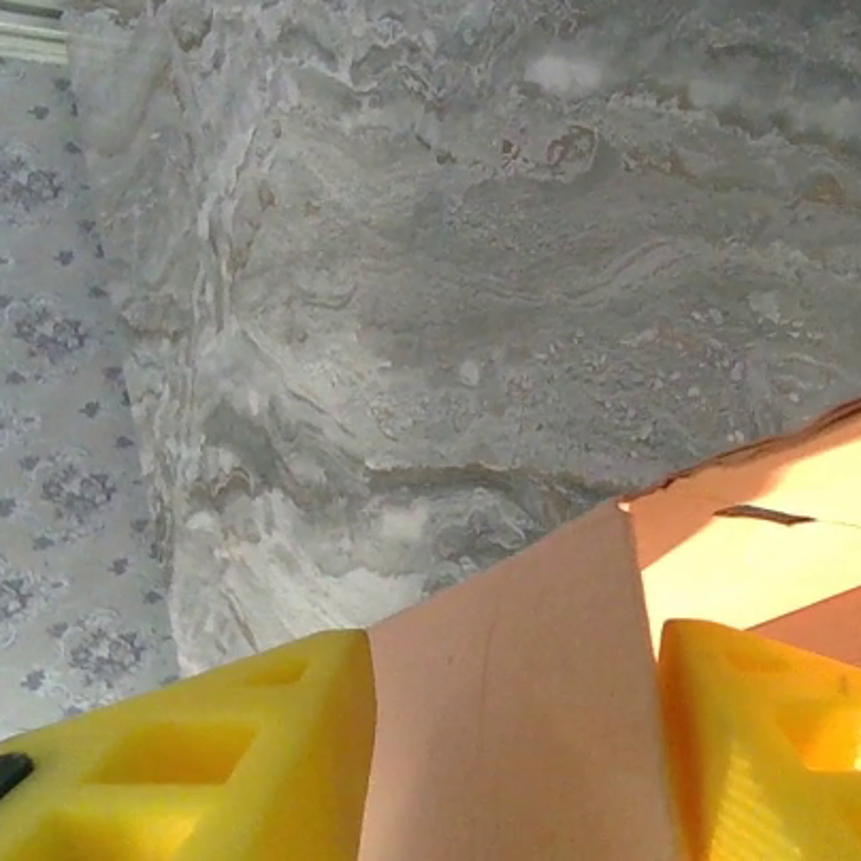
to reach the paper box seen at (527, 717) the gripper should move how much each direction in its frame
Report lengths in inches.
right by 0.0 inches / down by 0.3 inches / forward by 0.0 inches
